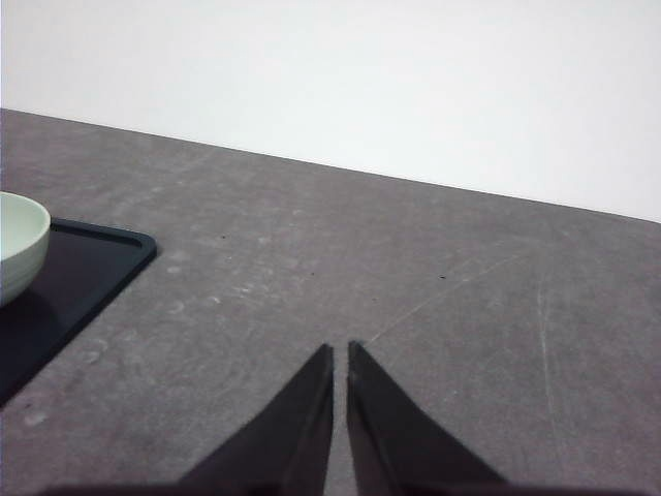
How do the surface at (615, 147) and the surface at (603, 308) compare, which is closer to the camera?
Answer:
the surface at (603, 308)
How do the surface at (380, 61) and the surface at (629, 384) compare, which is closer to the camera?
Answer:
the surface at (629, 384)
The surface at (25, 42) is how far from the camera? No need to be exact. Say it as you would aloud.
Answer:
seventy centimetres
what is distance of the surface at (535, 43) to the camera
No need to be exact. Say it as you would aloud.
Answer:
sixty-two centimetres
Checking: how far is the surface at (419, 141) from my camera right now? No need to be exact. Say it as you would aloud.
Answer:
seventy centimetres
Find the real distance, not the image one, between the surface at (615, 147) and the surface at (535, 43). No need to be exact. Say it as you would aloud.
Answer:
nineteen centimetres
Let me check the distance from the surface at (25, 42) to the surface at (419, 141). No need to be exact. Say it as you would aloud.
Answer:
sixty-one centimetres
